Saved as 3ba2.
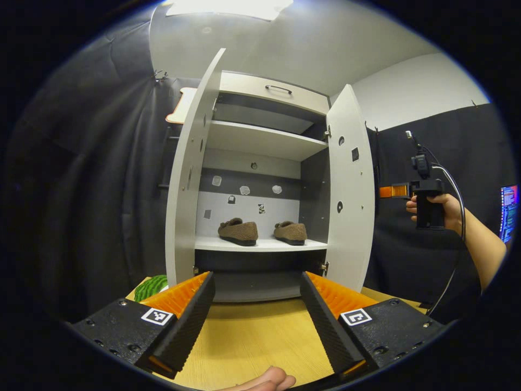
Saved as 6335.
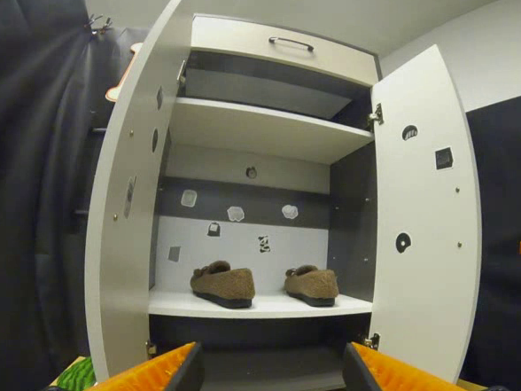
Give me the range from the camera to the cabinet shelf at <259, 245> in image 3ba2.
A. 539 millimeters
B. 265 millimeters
A.
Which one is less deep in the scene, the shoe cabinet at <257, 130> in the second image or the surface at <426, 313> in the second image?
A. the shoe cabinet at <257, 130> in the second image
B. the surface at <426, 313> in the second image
B.
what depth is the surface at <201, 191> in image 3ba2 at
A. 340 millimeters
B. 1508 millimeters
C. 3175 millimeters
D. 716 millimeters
D.
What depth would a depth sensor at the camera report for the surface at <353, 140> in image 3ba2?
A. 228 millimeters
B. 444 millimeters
B.
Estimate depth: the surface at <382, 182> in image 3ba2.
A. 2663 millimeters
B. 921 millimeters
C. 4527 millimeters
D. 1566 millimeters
B.
